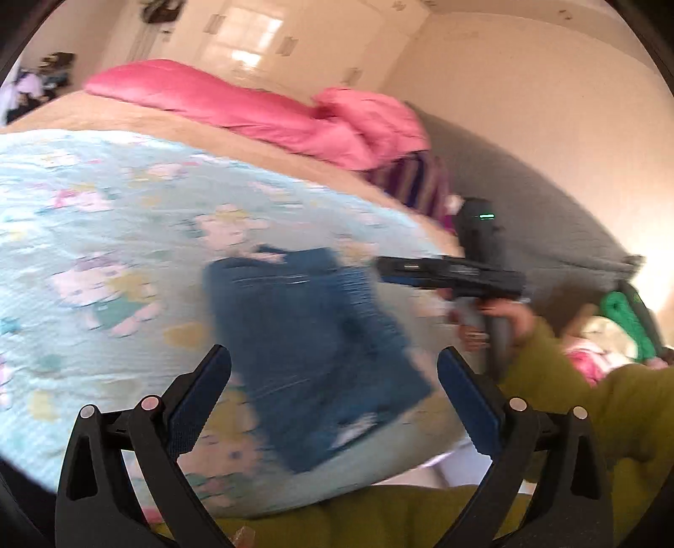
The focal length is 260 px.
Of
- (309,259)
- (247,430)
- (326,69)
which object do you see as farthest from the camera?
(326,69)

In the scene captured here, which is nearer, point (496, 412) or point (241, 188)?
point (496, 412)

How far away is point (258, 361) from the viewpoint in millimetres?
193

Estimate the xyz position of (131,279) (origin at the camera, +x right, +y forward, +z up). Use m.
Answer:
(-0.192, 0.189, -0.002)

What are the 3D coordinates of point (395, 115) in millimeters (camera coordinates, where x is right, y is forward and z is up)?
(280, 1002, 749)

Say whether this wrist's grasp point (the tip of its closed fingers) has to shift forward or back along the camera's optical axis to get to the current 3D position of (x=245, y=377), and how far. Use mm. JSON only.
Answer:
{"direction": "forward", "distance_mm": 46}

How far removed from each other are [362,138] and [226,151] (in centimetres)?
67.5

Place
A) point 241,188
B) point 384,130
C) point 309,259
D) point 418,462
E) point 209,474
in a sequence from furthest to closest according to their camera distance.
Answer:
point 384,130
point 241,188
point 309,259
point 418,462
point 209,474

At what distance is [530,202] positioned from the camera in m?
1.026

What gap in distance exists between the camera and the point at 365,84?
2306 mm

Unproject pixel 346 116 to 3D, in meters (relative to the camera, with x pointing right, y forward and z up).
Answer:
(0.047, 0.882, 0.640)

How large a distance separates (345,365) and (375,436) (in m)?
0.073

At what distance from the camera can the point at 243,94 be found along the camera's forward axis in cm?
86.9

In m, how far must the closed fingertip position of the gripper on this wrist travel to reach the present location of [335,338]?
0.124

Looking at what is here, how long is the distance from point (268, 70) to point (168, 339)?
2765 mm

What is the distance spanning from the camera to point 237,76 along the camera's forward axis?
1818 millimetres

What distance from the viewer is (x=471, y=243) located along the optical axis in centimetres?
26.0

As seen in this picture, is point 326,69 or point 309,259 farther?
point 326,69

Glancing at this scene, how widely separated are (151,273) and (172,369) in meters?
0.108

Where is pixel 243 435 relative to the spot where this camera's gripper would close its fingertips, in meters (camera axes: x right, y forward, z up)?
(-0.064, 0.019, -0.076)

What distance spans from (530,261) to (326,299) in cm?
121.3

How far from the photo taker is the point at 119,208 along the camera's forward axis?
0.239 m

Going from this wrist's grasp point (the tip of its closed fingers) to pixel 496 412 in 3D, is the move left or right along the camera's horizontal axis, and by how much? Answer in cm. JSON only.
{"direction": "right", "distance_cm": 5.1}

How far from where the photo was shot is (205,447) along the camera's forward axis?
0.425 feet

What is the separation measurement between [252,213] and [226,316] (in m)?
0.227

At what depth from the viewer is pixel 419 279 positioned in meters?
0.235

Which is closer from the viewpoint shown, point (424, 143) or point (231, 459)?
point (231, 459)
